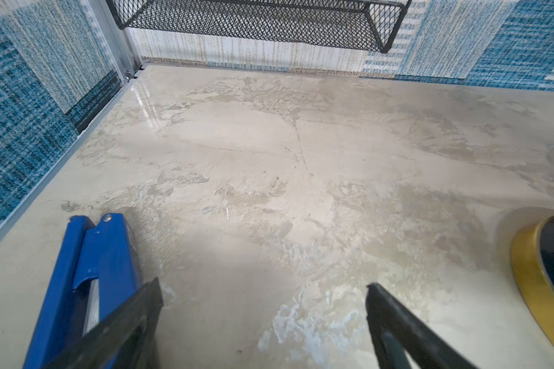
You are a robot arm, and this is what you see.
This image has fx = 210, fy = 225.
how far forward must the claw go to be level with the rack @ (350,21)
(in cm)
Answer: 30.6 cm
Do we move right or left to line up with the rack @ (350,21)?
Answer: right
